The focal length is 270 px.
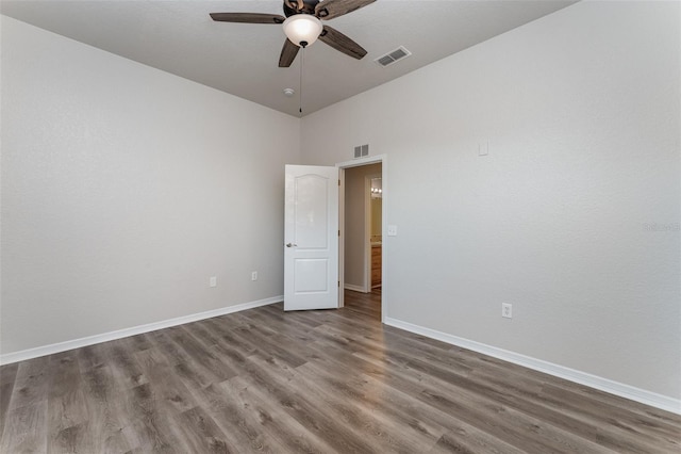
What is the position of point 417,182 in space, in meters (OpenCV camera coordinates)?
(0.92, -0.52, 3.25)

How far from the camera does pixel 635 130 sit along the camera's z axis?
203 cm

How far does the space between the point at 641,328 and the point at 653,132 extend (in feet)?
4.69

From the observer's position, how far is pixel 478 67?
9.13ft

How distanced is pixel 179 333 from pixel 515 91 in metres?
4.35

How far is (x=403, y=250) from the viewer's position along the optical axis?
3363 mm

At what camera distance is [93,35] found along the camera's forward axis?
2713mm

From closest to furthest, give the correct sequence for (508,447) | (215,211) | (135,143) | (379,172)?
(508,447) < (135,143) < (215,211) < (379,172)

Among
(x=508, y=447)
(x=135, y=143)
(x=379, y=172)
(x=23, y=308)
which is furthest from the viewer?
(x=379, y=172)

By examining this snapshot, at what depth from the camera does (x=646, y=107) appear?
1998mm

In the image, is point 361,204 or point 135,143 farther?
point 361,204

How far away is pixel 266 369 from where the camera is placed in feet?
7.84

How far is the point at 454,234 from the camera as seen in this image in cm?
294

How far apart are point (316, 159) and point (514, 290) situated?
131 inches

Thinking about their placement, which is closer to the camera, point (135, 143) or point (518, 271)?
point (518, 271)

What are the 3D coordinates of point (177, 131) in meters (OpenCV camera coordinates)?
(-2.07, -1.21, 3.47)

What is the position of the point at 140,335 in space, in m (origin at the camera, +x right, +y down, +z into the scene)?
(-2.27, 1.23, 3.11)

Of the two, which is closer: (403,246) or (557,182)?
(557,182)

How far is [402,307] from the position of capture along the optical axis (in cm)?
337

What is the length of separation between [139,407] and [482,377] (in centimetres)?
260

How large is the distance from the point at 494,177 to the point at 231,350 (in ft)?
10.3

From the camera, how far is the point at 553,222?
2359 mm

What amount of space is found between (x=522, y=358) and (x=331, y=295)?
2429mm
